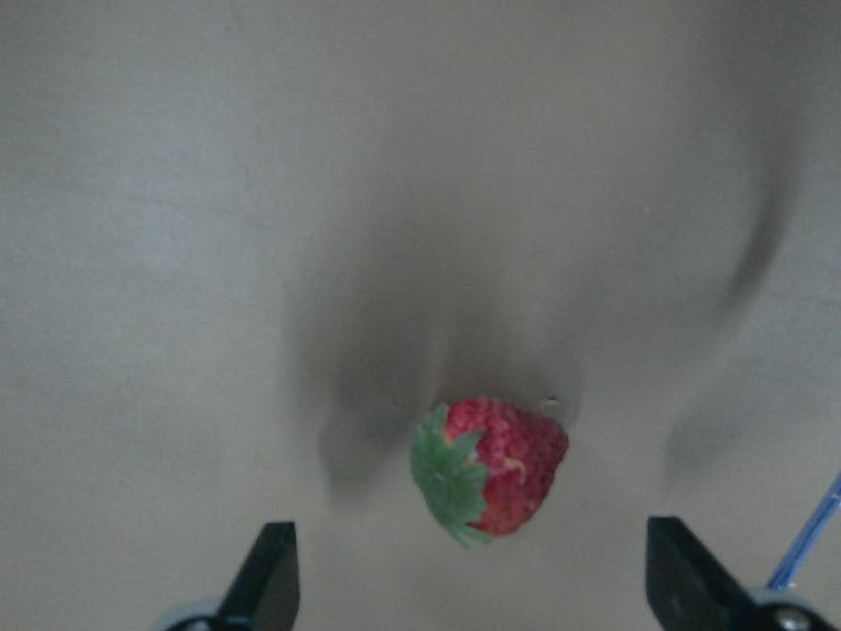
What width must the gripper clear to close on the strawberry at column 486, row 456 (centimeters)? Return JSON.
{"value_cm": 3.1}
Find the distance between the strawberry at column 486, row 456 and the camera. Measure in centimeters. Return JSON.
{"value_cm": 12.8}
